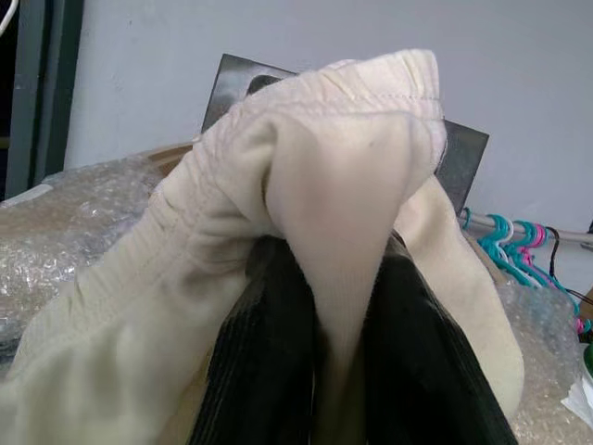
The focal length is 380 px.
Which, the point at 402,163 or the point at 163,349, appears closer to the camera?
the point at 402,163

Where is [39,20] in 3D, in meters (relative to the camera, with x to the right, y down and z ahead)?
(-0.407, -0.307, 0.596)

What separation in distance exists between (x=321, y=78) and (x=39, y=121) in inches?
29.28

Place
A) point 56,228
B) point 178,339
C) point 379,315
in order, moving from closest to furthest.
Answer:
point 379,315 < point 178,339 < point 56,228

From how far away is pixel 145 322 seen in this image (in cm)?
10.1

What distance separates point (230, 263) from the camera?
9.1cm

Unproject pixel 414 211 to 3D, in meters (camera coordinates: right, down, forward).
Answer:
(0.030, -0.001, 0.095)

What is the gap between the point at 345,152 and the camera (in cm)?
6.6

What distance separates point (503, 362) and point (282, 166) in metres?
0.081

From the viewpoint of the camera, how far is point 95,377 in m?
0.104

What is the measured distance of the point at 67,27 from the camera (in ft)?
2.044

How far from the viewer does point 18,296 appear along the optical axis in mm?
228

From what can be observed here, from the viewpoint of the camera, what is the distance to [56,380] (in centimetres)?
10.6

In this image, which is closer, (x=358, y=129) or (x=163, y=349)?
(x=358, y=129)

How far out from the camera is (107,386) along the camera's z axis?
104 mm

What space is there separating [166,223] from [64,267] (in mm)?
182

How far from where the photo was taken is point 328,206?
0.063 m

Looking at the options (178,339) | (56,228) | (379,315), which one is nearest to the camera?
(379,315)

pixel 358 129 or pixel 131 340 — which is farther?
pixel 131 340

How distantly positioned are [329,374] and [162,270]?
56mm

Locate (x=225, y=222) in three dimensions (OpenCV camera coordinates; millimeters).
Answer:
(-16, 1, 84)

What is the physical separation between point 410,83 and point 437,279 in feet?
0.165

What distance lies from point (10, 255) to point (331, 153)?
251 mm
